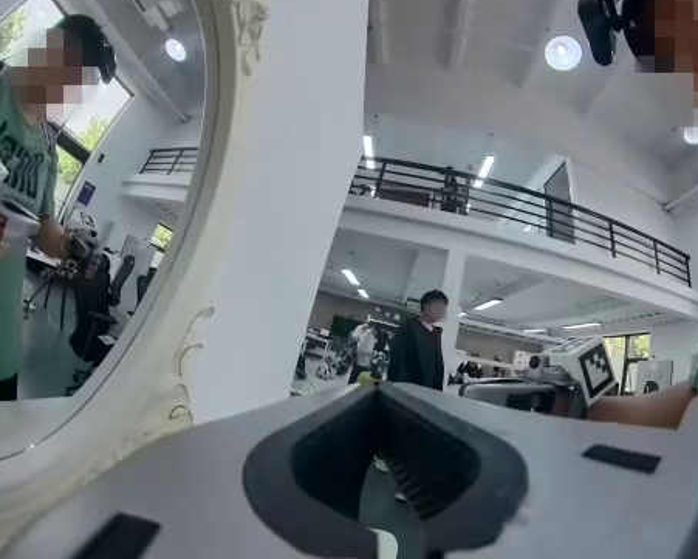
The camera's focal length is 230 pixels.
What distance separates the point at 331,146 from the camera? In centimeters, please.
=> 68.0
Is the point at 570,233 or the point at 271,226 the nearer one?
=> point at 271,226
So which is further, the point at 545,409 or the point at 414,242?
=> point at 414,242
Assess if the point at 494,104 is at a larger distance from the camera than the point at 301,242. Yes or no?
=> yes
